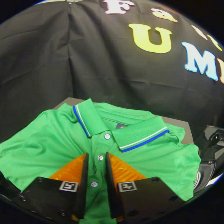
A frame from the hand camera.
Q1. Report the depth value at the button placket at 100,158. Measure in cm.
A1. 13.8 cm

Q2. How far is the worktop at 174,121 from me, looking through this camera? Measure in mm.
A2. 236 mm

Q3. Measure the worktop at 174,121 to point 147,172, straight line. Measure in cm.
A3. 18.1 cm

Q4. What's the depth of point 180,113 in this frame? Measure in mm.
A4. 750 mm

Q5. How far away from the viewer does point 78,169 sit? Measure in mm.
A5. 90 mm

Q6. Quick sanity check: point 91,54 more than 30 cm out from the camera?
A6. Yep

